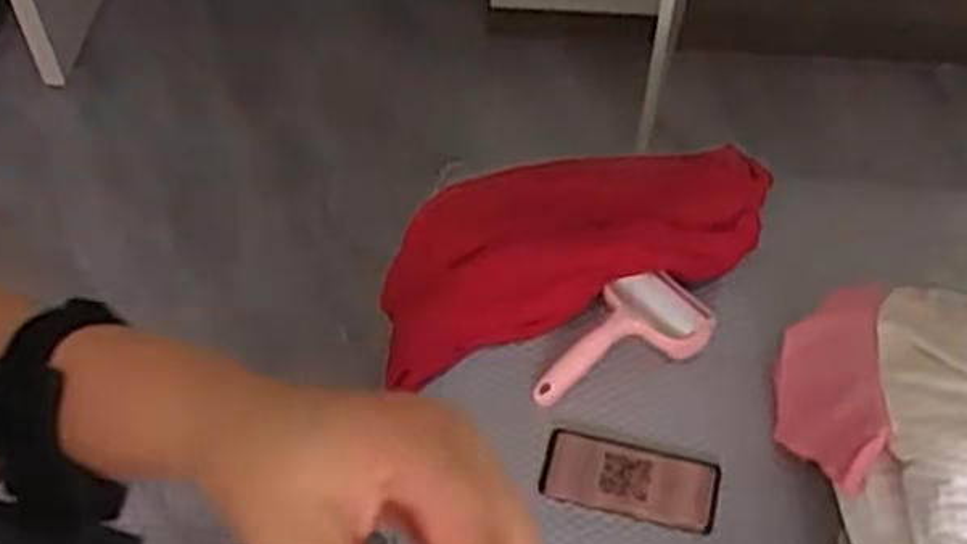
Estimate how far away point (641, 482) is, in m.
1.04
